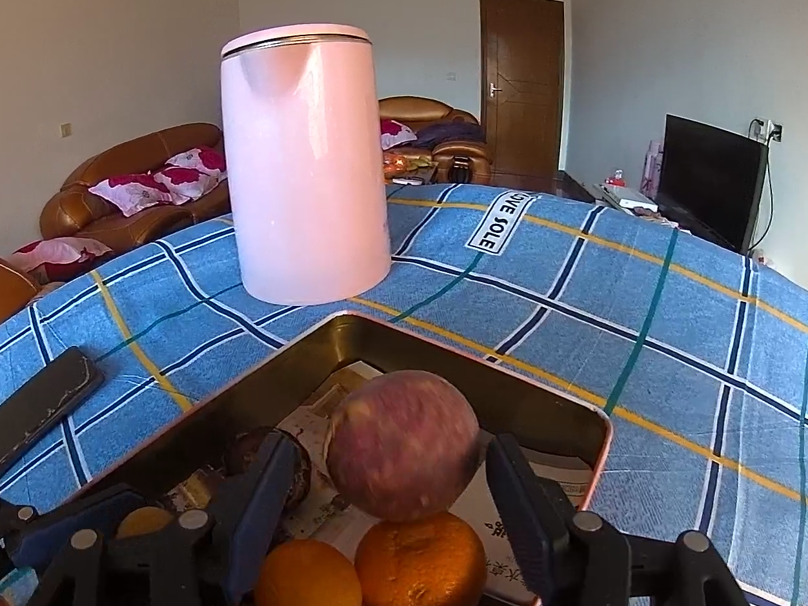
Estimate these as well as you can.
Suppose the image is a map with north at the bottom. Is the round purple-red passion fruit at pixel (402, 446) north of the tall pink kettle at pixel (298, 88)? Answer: Yes.
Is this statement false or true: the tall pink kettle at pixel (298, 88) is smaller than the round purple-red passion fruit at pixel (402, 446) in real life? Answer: False.
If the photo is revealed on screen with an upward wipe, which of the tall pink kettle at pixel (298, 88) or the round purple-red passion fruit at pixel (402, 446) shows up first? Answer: The round purple-red passion fruit.
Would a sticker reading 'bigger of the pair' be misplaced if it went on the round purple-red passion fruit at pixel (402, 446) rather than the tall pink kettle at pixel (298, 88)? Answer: Yes.
